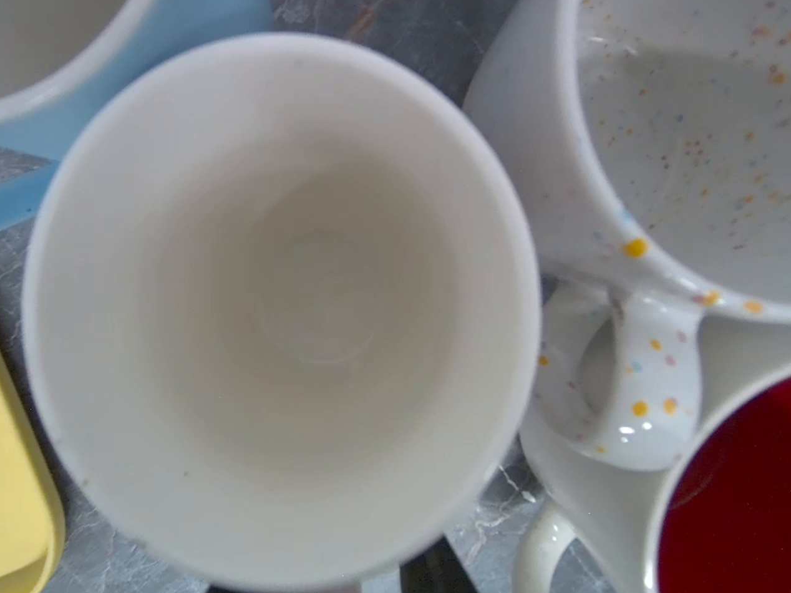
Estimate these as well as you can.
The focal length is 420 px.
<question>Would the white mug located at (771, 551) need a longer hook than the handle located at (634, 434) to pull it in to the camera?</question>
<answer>yes</answer>
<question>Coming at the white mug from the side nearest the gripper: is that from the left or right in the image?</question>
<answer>left</answer>
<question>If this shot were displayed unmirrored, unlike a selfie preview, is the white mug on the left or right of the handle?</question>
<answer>right</answer>
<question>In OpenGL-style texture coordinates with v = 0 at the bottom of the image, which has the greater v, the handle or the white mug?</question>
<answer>the handle</answer>
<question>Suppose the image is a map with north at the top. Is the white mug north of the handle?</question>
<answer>no</answer>
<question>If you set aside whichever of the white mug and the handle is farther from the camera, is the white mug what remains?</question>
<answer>no</answer>
